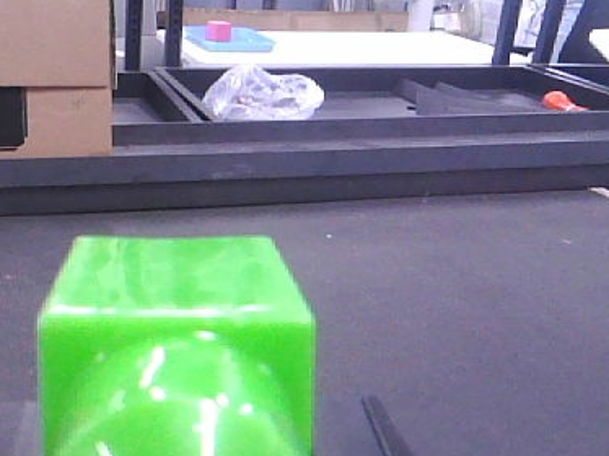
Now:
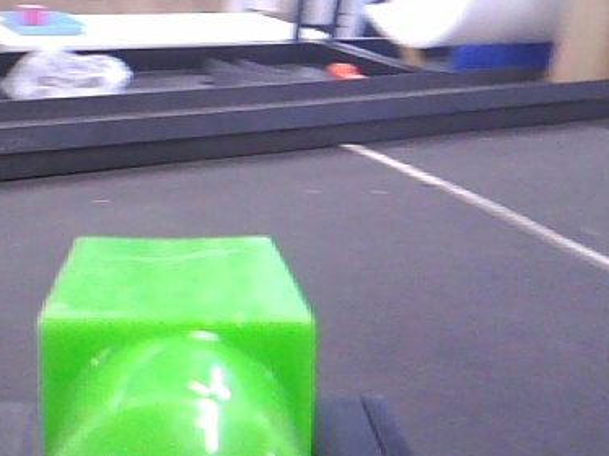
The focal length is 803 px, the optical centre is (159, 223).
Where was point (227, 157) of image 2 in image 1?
[456, 193]
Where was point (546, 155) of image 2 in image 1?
out of view
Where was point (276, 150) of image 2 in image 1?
[510, 189]
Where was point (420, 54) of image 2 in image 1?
out of view
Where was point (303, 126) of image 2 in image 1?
[545, 164]
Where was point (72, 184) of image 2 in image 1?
[293, 215]
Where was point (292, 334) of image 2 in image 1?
moved
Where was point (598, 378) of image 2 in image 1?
out of view
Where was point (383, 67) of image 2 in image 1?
out of view
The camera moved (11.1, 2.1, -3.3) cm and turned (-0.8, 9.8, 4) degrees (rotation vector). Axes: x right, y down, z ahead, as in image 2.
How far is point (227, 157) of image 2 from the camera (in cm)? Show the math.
Match in image 1: (456, 193)
Lens distortion: small
Without the rotation = (456, 193) rotated by (0.8, -9.8, -4) degrees = (305, 168)
Disparity in x = 305 - 227 = 78 px
Pixels from centre = 305 - 159 = 146 px
Depth = (focal length × move right - pixels from centre × move ahead) / disparity = (803 × 11.1 - 146 × (-3.3)) / 78 = (8913.3 - (-481.8)) / 78 = 9395.1 / 78 = 120.5 cm
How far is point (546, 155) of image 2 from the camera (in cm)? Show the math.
Match in image 1: out of view, so can't triangulate
Depth by eye ≈ 129.4 cm
